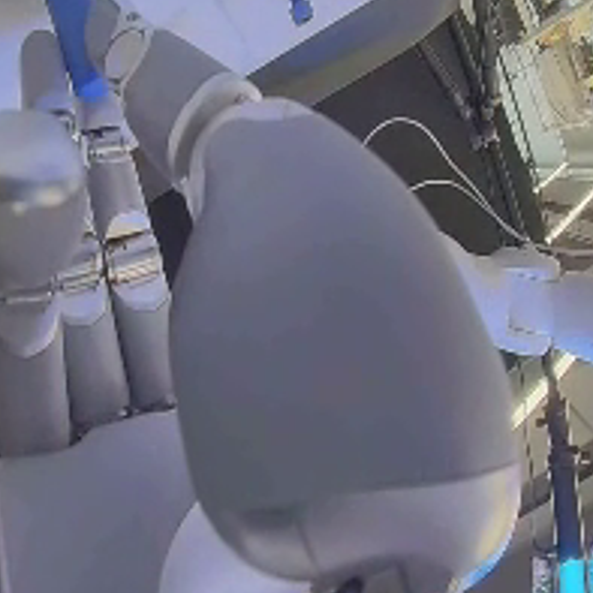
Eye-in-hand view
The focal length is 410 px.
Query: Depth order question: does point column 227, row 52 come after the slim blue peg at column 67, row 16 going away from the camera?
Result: Yes
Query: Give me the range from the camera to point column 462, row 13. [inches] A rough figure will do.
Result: About 28 in
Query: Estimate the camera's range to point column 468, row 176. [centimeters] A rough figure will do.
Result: About 74 cm
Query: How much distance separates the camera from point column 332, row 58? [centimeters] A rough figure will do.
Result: About 47 cm
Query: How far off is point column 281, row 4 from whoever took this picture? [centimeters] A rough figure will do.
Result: About 24 cm
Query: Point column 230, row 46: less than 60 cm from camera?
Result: Yes
